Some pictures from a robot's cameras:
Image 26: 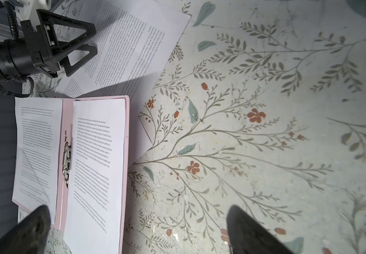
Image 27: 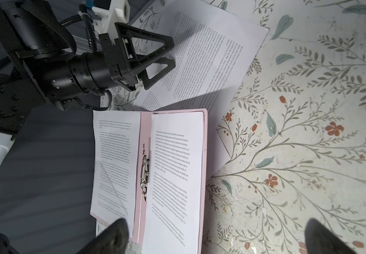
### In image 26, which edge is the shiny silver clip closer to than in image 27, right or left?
Left

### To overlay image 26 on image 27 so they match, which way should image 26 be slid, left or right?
Right

